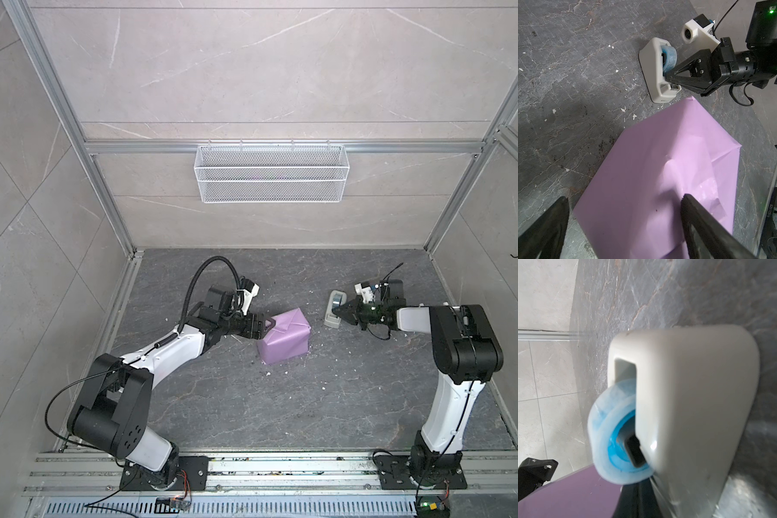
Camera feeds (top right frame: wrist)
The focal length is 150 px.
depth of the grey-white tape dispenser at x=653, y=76 29.0 cm
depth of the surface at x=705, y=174 11.7 cm
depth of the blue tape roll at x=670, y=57 28.0 cm
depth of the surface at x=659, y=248 8.1 cm
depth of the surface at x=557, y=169 17.0 cm
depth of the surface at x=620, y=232 8.6 cm
